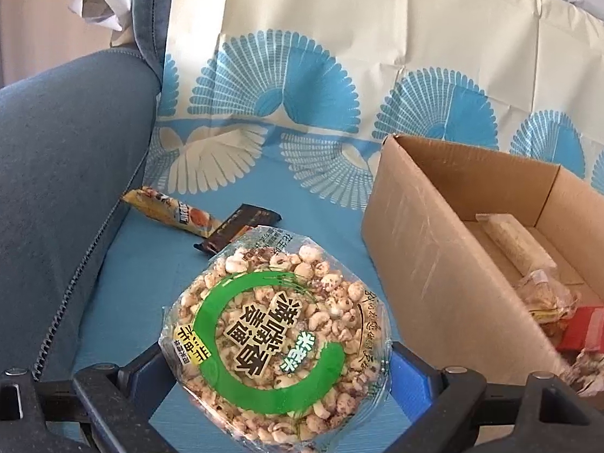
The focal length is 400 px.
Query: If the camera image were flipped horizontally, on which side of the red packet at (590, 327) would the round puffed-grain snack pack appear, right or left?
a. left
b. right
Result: b. right
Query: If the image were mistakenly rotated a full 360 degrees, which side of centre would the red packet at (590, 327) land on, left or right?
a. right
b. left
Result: a. right
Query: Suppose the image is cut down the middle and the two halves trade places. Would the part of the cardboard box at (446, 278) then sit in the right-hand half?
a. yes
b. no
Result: b. no
